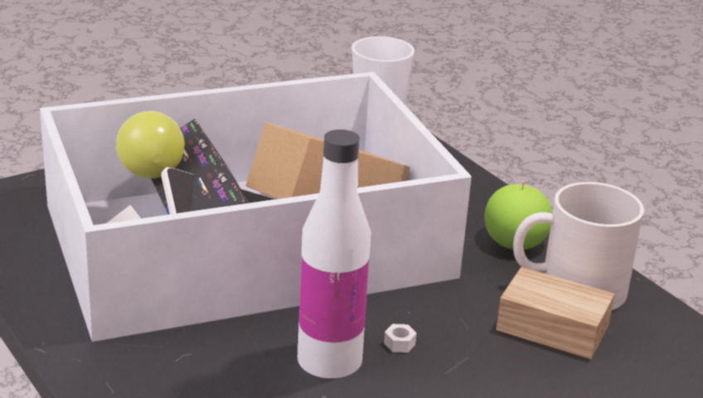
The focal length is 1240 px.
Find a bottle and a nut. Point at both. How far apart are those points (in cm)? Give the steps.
Bottle: at (334, 266), depth: about 106.6 cm
Nut: at (399, 337), depth: about 116.3 cm
Difference in the image plane: about 9.4 cm
Depth difference = 116.3 - 106.6 = 9.7 cm
Distance = sqrt(difference in the image plane^2 + depth difference^2) = sqrt(9.4^2 + 9.7^2) = 13.5 cm
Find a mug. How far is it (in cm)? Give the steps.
Pixel: (586, 241)
Edges: (541, 213), (634, 257)
Apparent size = sqrt((634 - 541)^2 + (257 - 213)^2) = 103 px
Actual size: about 10.1 cm
Distance from the camera = focal length * actual size / apparent size = 1240 * 10.1 / 103 = 121.6 cm
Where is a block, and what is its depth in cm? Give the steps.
Pixel: (555, 312)
Edges: (502, 295), (607, 327)
Apparent size = sqrt((607 - 502)^2 + (327 - 295)^2) = 110 px
Actual size: about 10.5 cm
Distance from the camera = focal length * actual size / apparent size = 1240 * 10.5 / 110 = 118.4 cm
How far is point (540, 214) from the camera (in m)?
1.23
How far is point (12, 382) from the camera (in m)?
2.34
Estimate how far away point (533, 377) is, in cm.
114.3
